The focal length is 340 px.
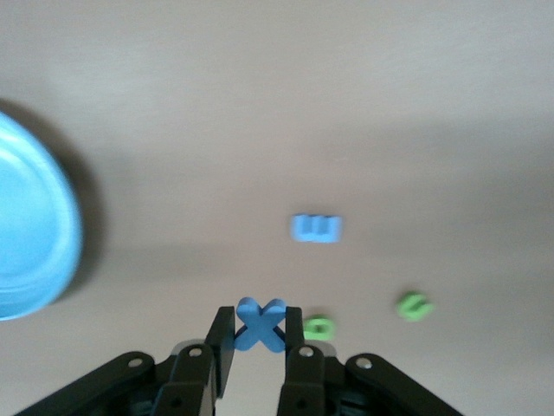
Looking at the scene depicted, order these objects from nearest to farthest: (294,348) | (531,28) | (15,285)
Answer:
(294,348), (531,28), (15,285)

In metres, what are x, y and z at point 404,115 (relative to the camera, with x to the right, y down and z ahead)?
(0.101, -0.078, 0.271)

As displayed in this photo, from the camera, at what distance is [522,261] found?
308mm

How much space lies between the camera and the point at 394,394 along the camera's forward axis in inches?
3.71

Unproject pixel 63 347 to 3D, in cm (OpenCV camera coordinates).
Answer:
(-22.1, 13.8, 34.0)

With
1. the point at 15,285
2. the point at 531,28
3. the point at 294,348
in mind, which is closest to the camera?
the point at 294,348

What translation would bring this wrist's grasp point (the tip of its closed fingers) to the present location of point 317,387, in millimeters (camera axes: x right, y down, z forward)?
(21, -14, -72)

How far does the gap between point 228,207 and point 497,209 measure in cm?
23.7

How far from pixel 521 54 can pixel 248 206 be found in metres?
0.25

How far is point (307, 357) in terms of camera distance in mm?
115

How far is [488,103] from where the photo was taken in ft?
0.88

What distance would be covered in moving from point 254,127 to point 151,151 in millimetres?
89

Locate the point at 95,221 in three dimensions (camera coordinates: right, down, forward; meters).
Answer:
(-0.165, 0.009, 0.299)

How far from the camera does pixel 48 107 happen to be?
0.27m

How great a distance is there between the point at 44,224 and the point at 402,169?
1.040 feet

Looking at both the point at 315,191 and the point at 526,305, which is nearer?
the point at 315,191

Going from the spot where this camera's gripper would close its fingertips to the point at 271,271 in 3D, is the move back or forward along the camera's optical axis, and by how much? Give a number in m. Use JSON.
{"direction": "forward", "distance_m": 0.148}

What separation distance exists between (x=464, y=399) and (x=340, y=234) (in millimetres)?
234

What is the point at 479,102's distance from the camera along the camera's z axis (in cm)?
26.7

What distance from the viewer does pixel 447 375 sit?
345mm

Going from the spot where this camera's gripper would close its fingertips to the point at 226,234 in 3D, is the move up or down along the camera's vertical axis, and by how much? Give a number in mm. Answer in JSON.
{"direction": "up", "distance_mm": 42}

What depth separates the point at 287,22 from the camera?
0.25 meters

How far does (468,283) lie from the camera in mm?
315

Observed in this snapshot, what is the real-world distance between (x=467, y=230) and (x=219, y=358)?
0.858 feet

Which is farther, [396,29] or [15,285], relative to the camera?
[15,285]

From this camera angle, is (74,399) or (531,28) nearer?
(74,399)

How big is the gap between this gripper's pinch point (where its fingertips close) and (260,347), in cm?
18.8
